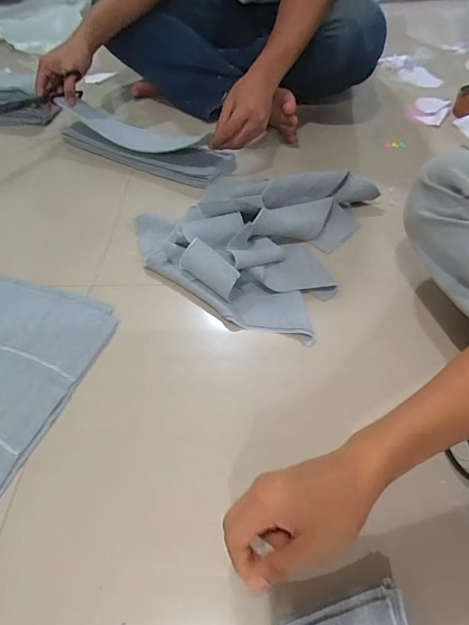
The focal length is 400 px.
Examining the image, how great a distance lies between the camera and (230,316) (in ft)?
1.752

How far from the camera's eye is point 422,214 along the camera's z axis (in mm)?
477

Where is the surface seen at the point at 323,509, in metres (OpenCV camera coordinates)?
(0.068, 0.151, 0.305)

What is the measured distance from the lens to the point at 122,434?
1.503ft

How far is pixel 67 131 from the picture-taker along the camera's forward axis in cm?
90.7

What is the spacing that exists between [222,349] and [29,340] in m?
0.257

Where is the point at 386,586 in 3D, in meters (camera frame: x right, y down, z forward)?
(0.123, 0.222, 0.323)

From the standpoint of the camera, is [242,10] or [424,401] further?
[242,10]

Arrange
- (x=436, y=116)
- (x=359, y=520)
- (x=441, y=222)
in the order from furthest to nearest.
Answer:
(x=436, y=116) > (x=441, y=222) > (x=359, y=520)

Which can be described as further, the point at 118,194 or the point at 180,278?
the point at 118,194

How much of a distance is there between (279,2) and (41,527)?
4.295ft

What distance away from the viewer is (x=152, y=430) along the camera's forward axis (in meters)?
0.467

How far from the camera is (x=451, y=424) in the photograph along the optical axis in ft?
1.018

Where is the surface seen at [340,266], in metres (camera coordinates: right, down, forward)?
(0.157, -0.068, 0.591)

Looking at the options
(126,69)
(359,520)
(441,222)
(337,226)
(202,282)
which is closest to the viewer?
(359,520)

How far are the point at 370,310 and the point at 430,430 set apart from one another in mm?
251

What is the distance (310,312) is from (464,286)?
0.183 metres

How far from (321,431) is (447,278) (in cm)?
22.9

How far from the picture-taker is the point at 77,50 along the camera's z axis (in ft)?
2.748

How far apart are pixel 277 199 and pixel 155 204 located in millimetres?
240

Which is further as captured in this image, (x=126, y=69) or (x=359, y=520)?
(x=126, y=69)

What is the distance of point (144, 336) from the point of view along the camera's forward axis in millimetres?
503

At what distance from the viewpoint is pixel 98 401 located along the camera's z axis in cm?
45.7
